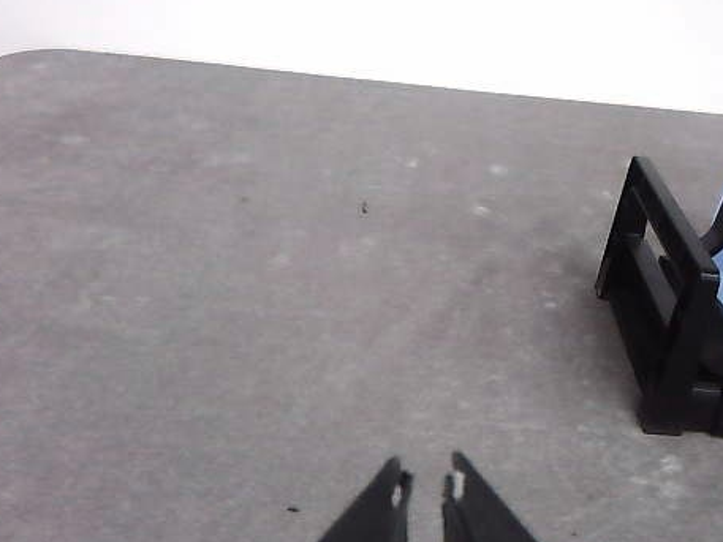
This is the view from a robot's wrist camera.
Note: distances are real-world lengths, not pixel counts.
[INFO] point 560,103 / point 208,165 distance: 14.2 in.
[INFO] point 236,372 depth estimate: 12.7 in.
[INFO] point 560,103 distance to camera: 27.4 in.
